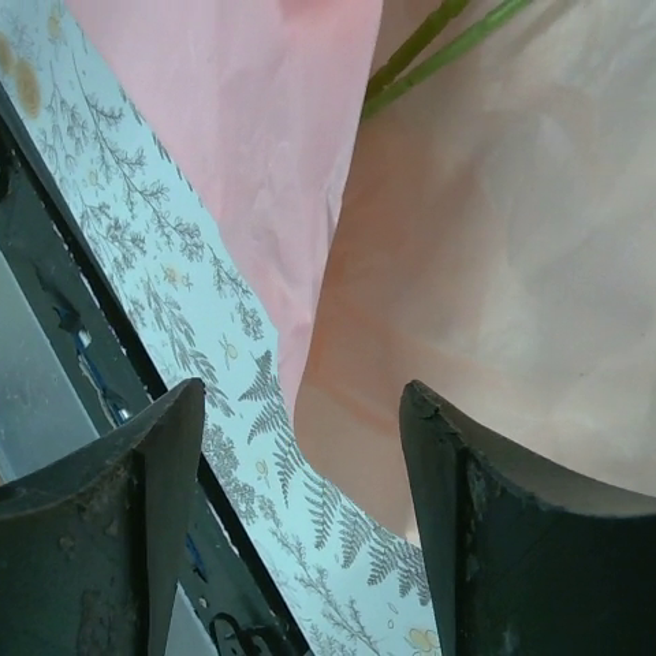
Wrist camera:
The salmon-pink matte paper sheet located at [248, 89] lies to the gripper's left.
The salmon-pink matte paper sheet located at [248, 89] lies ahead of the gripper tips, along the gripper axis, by 147 millimetres.
